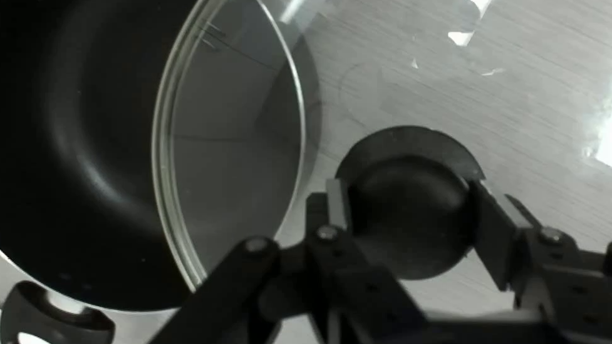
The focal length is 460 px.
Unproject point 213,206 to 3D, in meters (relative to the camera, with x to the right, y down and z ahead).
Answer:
(-0.046, 0.017, 0.233)

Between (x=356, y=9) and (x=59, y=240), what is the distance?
0.28 metres

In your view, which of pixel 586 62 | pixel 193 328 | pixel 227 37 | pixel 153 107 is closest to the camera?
pixel 193 328

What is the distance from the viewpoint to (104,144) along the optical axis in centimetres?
39.7

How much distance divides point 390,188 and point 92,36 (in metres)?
0.31

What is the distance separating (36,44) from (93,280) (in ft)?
0.60

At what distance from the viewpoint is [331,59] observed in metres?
0.36

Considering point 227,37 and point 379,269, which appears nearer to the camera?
point 379,269

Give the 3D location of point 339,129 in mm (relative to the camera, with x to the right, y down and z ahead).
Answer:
(28, -35, 370)

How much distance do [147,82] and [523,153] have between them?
302 millimetres

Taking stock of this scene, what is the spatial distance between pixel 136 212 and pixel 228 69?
234 mm

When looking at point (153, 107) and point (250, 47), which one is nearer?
point (250, 47)

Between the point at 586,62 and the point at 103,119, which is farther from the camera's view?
the point at 103,119

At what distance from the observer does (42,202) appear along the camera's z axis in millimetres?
362

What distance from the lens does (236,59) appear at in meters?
0.22

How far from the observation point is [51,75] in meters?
0.37

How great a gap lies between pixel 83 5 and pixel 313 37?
6.95 inches

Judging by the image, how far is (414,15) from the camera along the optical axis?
332 millimetres

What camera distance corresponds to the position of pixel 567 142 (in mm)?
336

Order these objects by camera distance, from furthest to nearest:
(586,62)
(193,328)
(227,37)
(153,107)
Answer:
(153,107), (586,62), (227,37), (193,328)

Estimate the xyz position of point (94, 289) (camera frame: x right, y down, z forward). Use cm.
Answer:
(-14.7, 8.2, 33.0)

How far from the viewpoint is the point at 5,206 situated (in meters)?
0.34

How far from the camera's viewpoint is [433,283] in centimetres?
37.6
